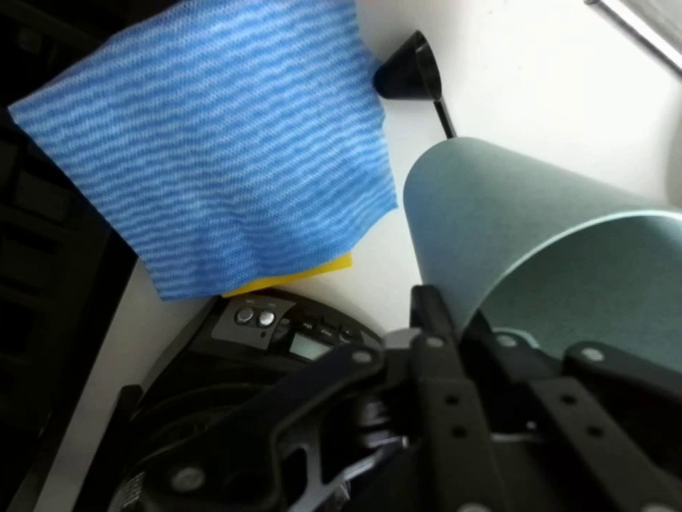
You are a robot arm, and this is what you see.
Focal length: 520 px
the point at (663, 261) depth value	17.6 cm
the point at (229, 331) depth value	31.5 cm
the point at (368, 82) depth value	26.9 cm
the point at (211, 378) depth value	31.9 cm
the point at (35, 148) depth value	27.4 cm
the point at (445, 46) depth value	27.8 cm
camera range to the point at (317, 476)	11.1 cm
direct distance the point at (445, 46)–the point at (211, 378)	23.4 cm
